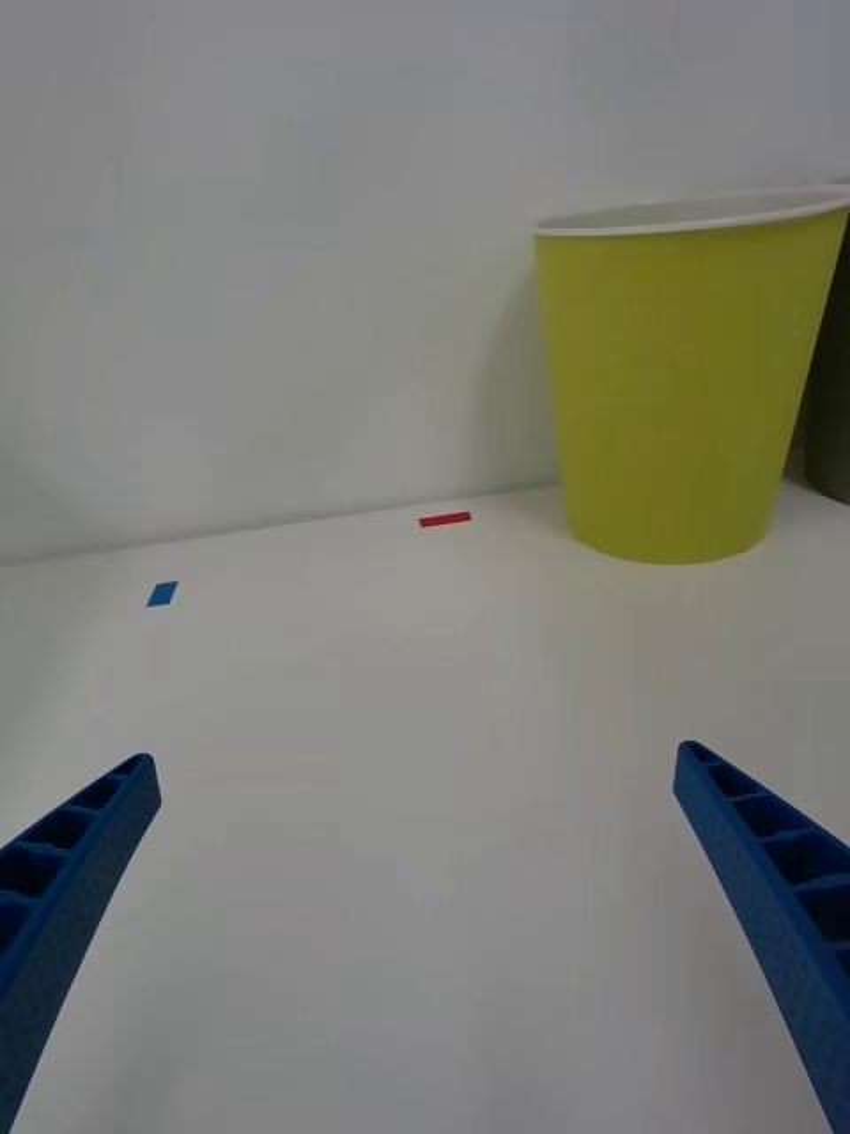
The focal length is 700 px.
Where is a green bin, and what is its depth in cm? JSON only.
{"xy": [682, 383], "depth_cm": 43.7}
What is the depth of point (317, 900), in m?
0.30
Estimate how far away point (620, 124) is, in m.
0.52
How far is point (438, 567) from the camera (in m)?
0.56
